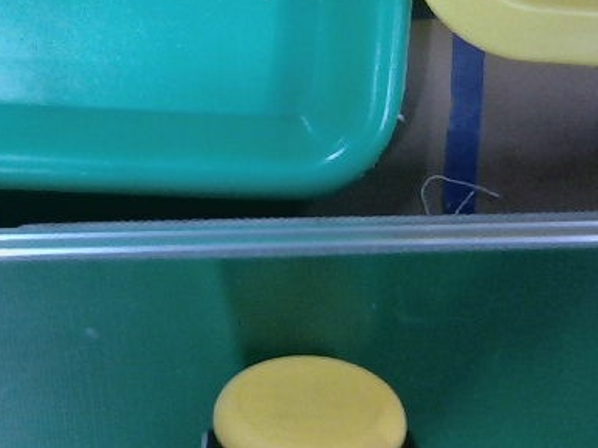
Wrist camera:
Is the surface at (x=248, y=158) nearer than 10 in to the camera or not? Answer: Yes
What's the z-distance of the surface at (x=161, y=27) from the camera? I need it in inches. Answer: Roughly 8.3 in
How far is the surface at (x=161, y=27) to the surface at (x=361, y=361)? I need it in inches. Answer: Roughly 4.5 in
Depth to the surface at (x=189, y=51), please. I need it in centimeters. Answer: Roughly 21.2 cm
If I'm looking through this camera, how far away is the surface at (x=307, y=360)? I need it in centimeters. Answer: Roughly 16.0 cm
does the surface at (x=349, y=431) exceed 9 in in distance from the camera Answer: No
